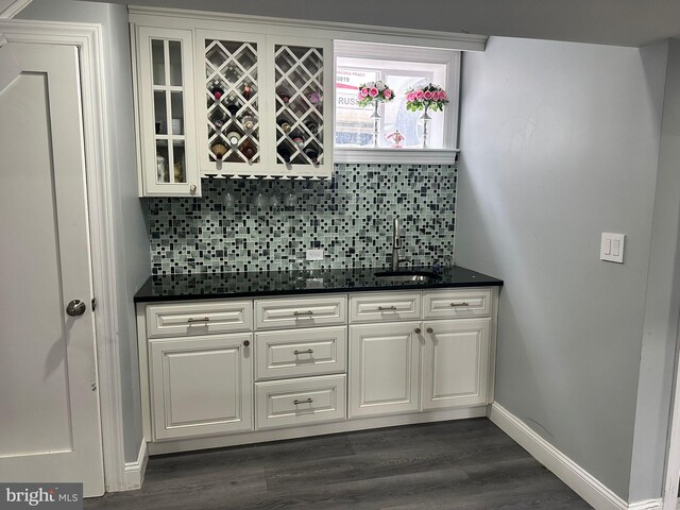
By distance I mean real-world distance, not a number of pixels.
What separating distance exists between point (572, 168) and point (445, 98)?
122cm

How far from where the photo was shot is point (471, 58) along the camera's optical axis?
3041 millimetres

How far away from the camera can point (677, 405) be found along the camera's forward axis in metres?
1.92

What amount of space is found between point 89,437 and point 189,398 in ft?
1.61

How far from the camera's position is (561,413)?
2299mm

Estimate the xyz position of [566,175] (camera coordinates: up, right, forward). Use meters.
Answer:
(0.38, 1.09, 2.21)

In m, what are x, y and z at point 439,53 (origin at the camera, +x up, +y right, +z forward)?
(1.37, 0.68, 3.15)

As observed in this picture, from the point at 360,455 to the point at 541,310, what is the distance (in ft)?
4.06

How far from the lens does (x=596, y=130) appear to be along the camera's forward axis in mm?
2023

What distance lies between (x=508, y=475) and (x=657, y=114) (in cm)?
178

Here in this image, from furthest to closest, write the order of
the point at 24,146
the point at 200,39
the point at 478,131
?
the point at 478,131
the point at 200,39
the point at 24,146

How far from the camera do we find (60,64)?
74.3 inches

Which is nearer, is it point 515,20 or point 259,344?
point 515,20

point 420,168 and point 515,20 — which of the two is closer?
point 515,20

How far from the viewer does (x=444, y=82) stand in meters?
3.21

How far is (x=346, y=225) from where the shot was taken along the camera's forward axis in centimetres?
315

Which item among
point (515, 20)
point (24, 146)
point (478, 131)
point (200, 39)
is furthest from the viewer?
point (478, 131)

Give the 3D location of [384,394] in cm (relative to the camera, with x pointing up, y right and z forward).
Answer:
(-82, 26, 272)

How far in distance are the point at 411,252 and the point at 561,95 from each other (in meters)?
1.41

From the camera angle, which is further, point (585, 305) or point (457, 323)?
point (457, 323)

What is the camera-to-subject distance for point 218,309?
2.43 metres

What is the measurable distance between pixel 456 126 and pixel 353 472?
230 centimetres

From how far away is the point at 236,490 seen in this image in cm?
221
